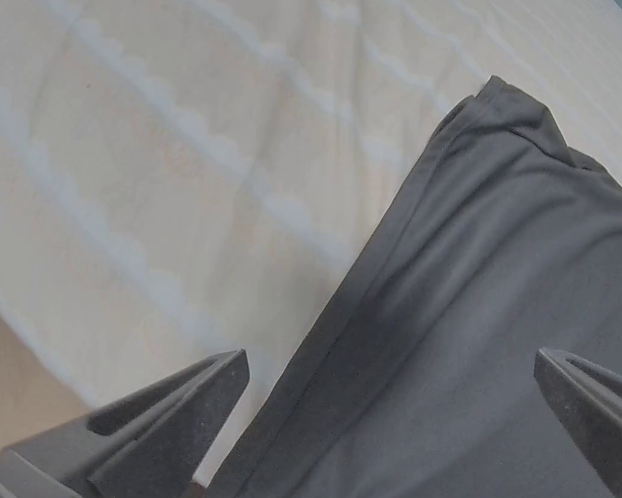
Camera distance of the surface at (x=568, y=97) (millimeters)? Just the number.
269
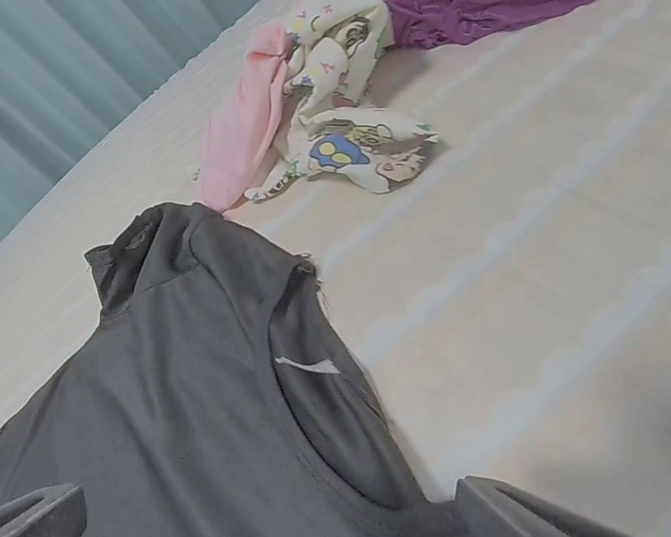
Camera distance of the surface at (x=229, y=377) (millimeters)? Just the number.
251
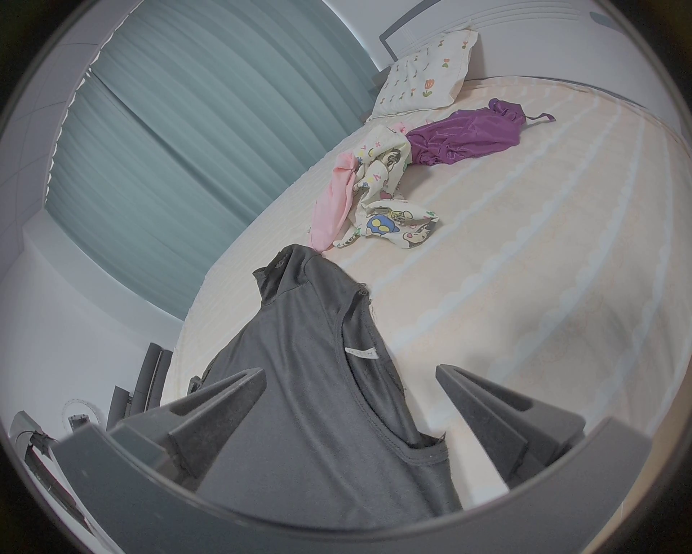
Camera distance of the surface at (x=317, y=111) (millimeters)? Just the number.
1092
